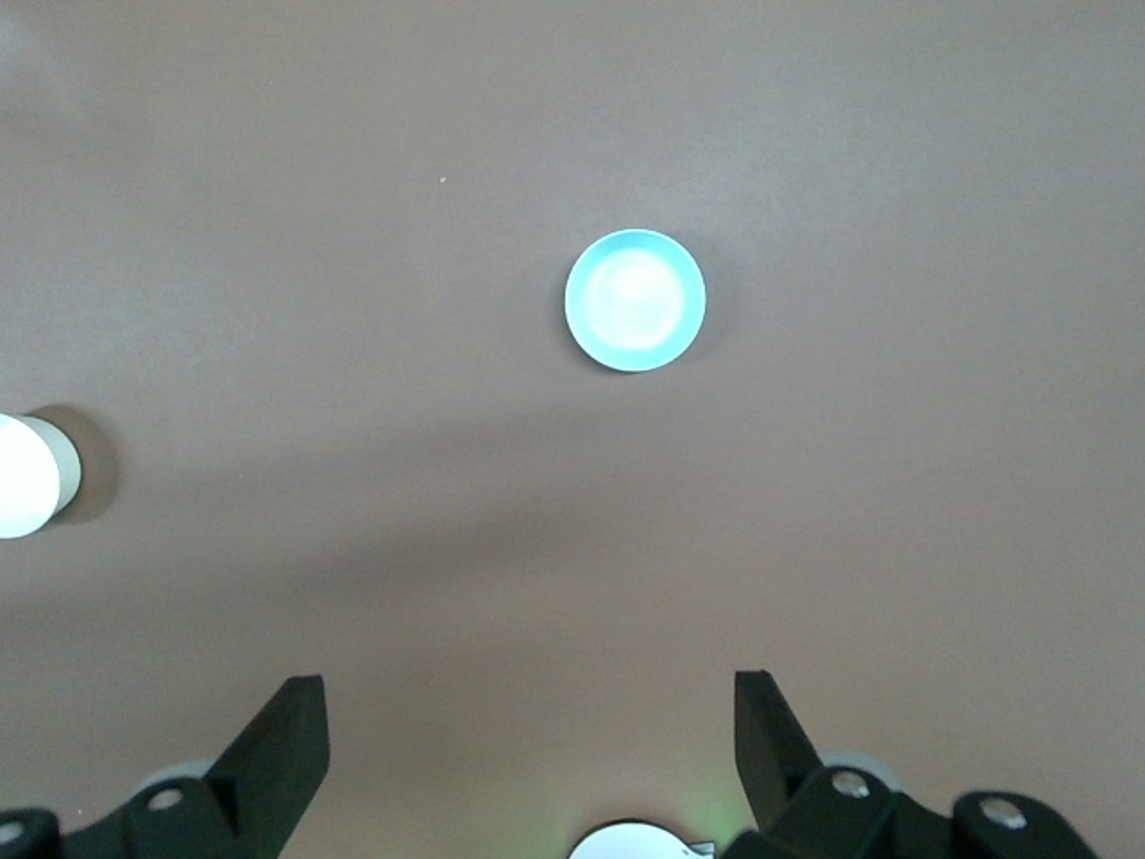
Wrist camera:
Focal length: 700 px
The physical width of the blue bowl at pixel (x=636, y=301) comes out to 12.4 cm.
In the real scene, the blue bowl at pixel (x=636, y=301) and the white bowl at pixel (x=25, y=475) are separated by 57.9 cm, point to point.
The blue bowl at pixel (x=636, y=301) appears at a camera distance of 62.5 cm.
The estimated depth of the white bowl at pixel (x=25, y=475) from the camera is 62.7 cm.
